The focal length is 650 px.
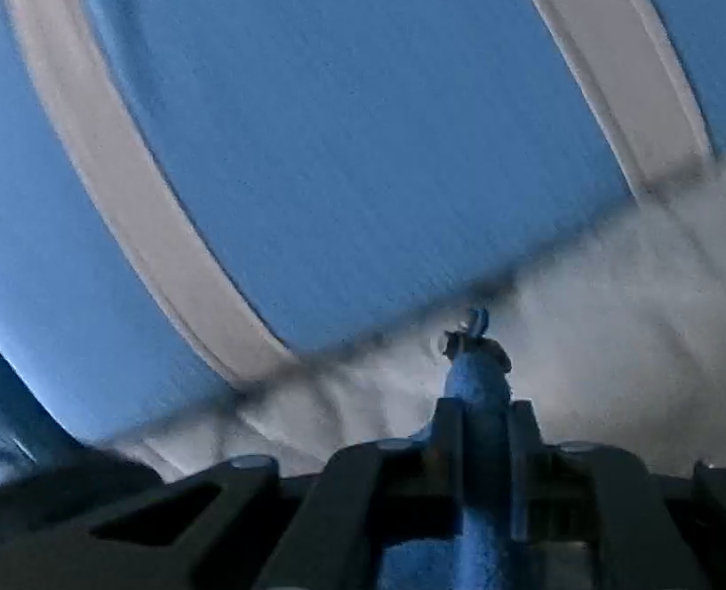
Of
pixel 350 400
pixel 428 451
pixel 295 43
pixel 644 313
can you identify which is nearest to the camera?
pixel 428 451

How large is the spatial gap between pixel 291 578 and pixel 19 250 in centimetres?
31.1

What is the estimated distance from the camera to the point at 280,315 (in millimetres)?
301

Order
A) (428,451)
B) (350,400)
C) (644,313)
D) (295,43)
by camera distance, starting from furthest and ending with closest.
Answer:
(350,400) > (295,43) > (644,313) > (428,451)

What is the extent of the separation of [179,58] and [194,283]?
100mm

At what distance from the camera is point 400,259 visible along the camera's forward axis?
27.9 centimetres

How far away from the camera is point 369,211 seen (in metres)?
0.268

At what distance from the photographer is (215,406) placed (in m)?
0.353

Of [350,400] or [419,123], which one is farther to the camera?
[350,400]

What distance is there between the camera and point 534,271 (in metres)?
0.271

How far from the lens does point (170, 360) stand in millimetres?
327

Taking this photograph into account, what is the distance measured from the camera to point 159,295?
0.304 metres

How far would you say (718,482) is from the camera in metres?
0.075

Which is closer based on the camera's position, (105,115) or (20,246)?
(105,115)

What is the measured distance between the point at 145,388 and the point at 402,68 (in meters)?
0.215

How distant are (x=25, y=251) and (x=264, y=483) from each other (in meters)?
0.287

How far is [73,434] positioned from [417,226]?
0.266 m

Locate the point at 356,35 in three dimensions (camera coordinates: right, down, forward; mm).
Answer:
(-5, -97, 239)

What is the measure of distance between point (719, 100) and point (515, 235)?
3.97 inches

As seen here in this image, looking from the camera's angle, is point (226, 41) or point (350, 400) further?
point (350, 400)

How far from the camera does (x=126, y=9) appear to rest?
255 mm

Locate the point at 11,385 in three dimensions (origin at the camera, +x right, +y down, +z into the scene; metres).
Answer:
(-0.227, 0.059, 0.382)

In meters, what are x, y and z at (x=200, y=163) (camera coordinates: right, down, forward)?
(-0.070, -0.054, 0.272)
